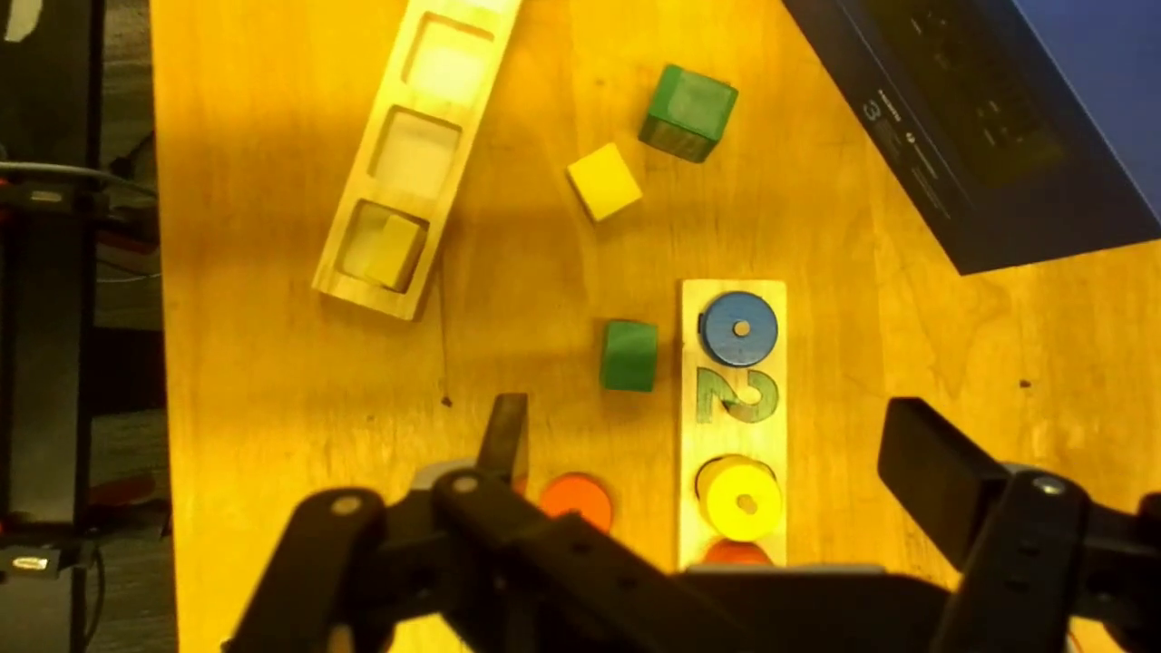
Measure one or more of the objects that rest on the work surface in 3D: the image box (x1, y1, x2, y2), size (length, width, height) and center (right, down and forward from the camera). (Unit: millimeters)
1. green wooden block: [639, 64, 738, 162]; [35, 32, 40]; [50, -100, 324] mm
2. green wooden block: [600, 320, 658, 393]; [32, 26, 25]; [23, 15, 331] mm

